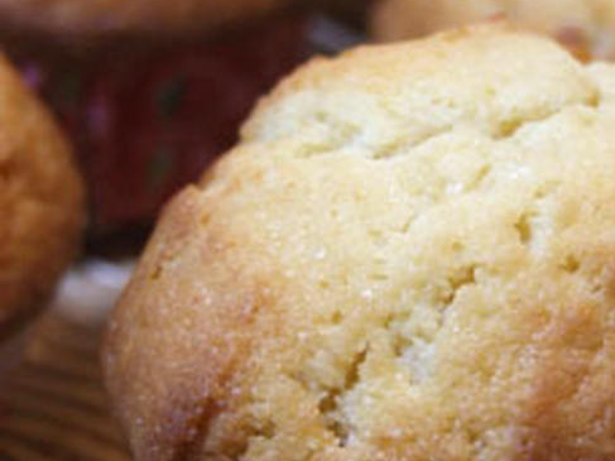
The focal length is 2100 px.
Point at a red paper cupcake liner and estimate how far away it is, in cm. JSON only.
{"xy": [158, 110], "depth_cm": 37.5}
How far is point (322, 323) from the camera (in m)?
0.274
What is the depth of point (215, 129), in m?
0.383
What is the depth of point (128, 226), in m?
0.391
